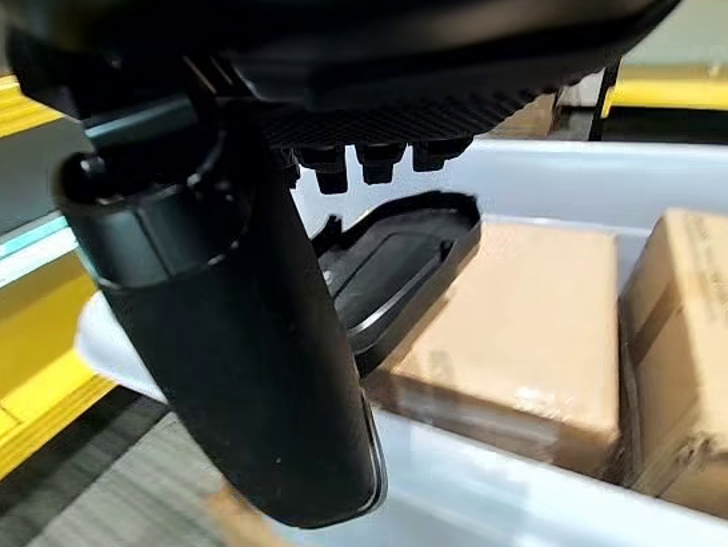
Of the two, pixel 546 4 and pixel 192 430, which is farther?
pixel 192 430

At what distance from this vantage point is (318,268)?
73 millimetres

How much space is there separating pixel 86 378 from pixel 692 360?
722mm

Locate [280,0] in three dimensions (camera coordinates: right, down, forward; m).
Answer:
(-0.009, -0.029, 0.044)

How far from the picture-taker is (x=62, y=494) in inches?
26.13

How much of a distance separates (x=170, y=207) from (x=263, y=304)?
0.02 metres

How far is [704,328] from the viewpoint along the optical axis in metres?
0.26

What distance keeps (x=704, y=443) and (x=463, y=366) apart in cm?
13.9

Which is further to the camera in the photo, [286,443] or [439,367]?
[439,367]

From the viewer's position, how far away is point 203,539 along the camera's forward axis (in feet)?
1.88

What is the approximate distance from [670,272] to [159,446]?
0.81m

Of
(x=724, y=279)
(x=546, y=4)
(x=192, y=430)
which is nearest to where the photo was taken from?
(x=546, y=4)

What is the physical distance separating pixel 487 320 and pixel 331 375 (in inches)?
11.27

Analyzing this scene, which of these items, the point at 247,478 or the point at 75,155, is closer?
the point at 75,155

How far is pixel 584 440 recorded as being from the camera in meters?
0.25

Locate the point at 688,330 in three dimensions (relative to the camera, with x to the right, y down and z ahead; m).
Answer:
(0.201, 0.035, 0.259)

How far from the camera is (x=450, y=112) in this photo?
67mm

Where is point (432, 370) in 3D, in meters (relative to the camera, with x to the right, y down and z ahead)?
(0.051, 0.072, 0.300)

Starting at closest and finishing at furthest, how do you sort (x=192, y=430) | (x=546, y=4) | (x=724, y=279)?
(x=546, y=4), (x=192, y=430), (x=724, y=279)

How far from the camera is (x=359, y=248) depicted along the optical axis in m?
0.43

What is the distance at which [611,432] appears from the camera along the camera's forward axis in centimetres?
24.2

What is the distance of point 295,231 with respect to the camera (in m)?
0.07
